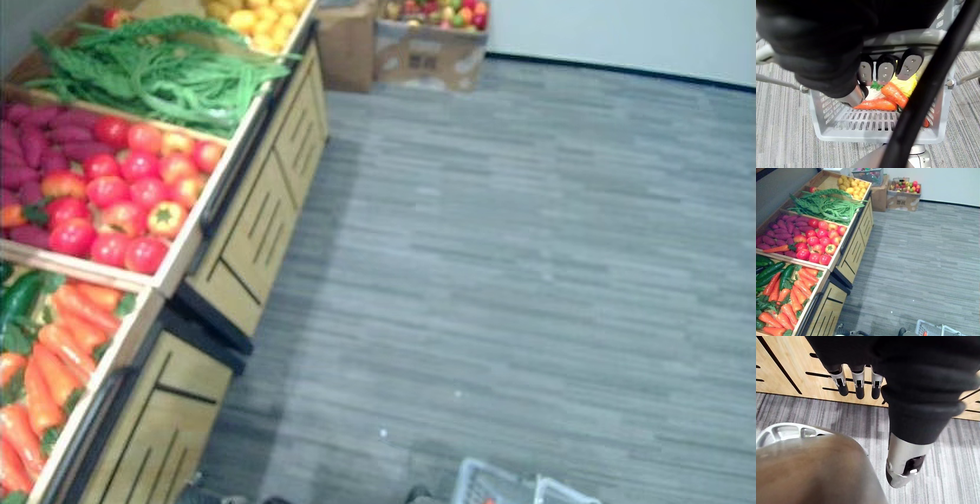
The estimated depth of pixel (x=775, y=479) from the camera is 10.5 cm.
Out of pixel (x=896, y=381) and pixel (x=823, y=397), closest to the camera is pixel (x=896, y=381).
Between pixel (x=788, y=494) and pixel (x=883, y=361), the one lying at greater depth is pixel (x=788, y=494).
